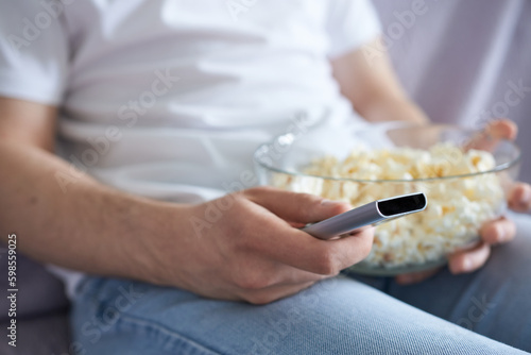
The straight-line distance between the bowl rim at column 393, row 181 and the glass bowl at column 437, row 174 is 2.7 inches.
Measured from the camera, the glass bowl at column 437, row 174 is 26.1 inches away.
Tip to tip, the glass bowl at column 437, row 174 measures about 9.0 inches.
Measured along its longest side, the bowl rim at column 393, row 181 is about 9.3 inches.
